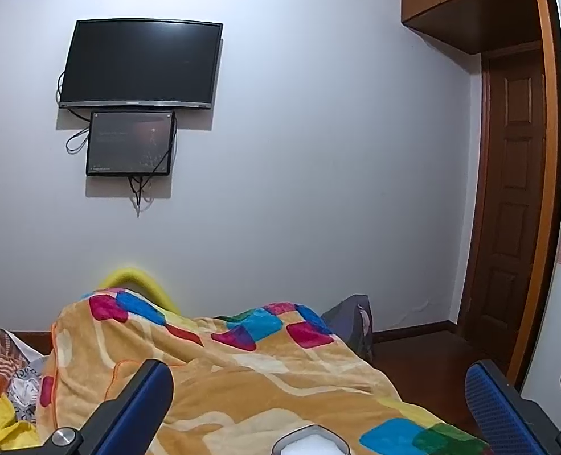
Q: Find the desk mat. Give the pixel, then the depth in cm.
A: I can't spot any desk mat.
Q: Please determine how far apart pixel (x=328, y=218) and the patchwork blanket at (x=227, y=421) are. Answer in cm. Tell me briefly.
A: From pixel (x=328, y=218) to the patchwork blanket at (x=227, y=421) it is 147 cm.
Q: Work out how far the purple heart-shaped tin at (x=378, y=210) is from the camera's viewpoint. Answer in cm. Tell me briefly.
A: The camera can't see the purple heart-shaped tin from here.
